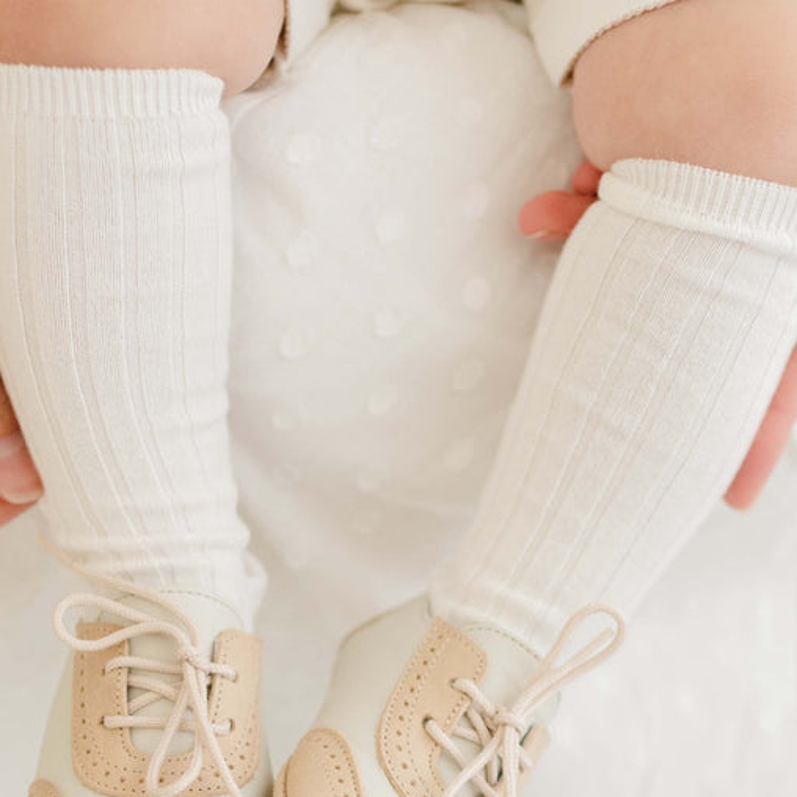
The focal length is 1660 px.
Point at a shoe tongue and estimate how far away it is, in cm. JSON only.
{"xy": [499, 689], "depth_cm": 41.5}
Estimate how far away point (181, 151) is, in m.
0.385
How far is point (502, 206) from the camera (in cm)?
43.8
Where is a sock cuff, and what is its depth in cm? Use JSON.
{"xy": [88, 90], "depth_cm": 37.6}
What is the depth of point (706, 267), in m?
0.391
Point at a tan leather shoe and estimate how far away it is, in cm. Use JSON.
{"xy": [154, 755], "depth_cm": 39.0}
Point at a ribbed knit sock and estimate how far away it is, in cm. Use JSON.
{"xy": [115, 308], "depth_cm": 39.2}
